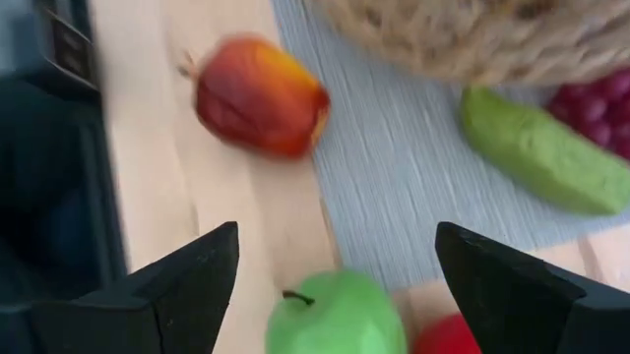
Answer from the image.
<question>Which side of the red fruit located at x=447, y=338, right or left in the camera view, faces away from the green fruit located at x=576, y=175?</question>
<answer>left</answer>
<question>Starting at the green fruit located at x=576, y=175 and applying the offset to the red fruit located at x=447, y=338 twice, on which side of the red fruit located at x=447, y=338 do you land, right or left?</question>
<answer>left</answer>
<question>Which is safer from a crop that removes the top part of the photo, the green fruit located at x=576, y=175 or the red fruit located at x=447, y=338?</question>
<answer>the red fruit</answer>
